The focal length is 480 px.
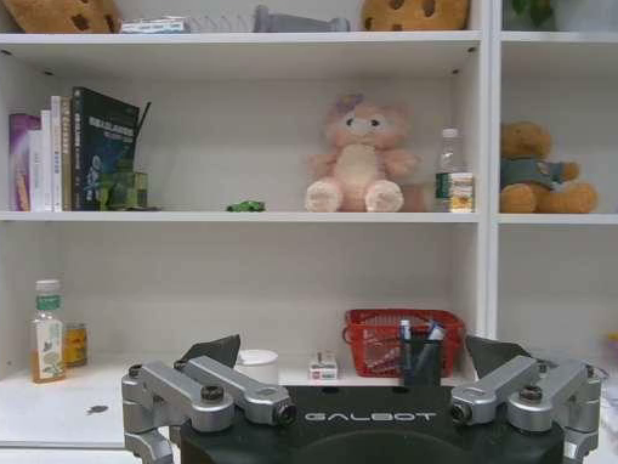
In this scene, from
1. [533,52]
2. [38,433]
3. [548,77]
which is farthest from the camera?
[548,77]

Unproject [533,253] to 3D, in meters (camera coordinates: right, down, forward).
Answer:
(0.545, 0.052, 1.126)

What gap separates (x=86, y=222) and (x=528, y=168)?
104.4 cm

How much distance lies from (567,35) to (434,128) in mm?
339

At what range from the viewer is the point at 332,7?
3.709 feet

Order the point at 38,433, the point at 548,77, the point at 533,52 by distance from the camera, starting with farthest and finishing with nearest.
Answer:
the point at 548,77, the point at 533,52, the point at 38,433

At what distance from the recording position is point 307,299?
1.163 m

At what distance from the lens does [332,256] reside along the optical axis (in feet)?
3.792

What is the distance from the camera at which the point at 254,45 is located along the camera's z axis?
0.931m

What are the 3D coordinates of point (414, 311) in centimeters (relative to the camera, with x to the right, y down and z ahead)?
(25.5, 19.2, 113.4)

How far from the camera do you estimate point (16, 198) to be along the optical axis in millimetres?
1023

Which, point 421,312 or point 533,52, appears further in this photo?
point 421,312

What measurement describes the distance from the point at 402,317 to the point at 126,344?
68.4 centimetres

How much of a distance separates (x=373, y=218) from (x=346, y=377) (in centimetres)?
34.6

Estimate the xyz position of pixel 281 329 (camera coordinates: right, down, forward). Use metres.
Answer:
(-0.067, 0.240, 1.169)

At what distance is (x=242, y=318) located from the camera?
3.856 feet

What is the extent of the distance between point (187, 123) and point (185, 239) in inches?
11.20

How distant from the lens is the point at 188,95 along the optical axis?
1.170m

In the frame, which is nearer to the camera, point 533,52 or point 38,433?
point 38,433

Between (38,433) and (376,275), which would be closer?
(38,433)

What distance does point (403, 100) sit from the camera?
3.713 feet

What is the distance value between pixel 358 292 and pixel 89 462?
0.675 meters

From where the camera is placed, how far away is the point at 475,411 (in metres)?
0.124
